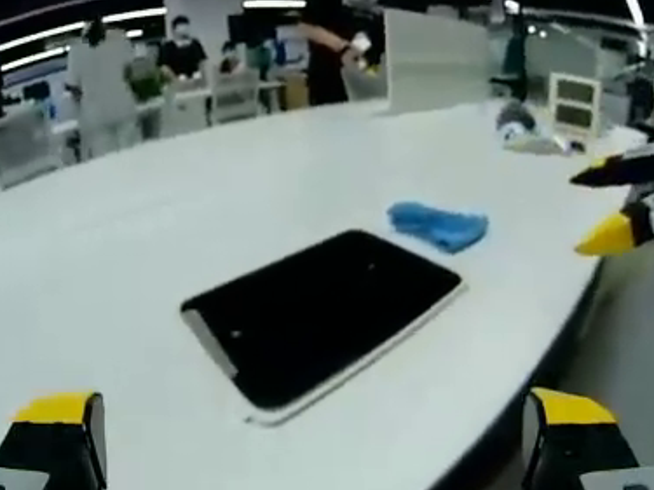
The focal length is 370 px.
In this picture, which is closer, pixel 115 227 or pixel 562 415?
pixel 562 415

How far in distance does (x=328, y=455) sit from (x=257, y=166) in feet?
2.031

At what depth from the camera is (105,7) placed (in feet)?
12.400

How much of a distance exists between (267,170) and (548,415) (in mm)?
671

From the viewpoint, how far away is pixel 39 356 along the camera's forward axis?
25.4cm

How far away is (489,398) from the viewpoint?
222 millimetres

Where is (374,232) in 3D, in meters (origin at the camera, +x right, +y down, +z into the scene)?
(0.056, -0.014, 0.442)

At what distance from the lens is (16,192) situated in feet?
2.514

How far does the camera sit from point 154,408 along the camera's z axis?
22.3 centimetres

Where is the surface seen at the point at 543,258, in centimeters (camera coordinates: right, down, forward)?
(24.4, 1.7, 36.7)

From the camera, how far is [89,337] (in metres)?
0.284

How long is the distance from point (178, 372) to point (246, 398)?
6.4 centimetres

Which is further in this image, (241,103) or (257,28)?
(257,28)

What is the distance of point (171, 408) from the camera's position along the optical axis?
0.224m

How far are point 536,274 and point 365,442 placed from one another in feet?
0.839

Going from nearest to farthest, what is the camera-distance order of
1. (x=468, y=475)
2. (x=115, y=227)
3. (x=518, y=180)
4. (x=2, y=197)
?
(x=468, y=475)
(x=115, y=227)
(x=518, y=180)
(x=2, y=197)

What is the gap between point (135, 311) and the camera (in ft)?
1.056

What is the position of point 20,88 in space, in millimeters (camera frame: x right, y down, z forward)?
(-4412, -2248, 3614)

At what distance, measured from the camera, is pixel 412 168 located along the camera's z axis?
2.184 ft

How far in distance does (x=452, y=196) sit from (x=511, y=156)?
325mm

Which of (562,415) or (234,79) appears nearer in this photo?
(562,415)

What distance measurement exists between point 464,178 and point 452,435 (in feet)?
1.613

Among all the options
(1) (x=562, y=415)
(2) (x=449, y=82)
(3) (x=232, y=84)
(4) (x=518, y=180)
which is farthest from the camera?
(3) (x=232, y=84)
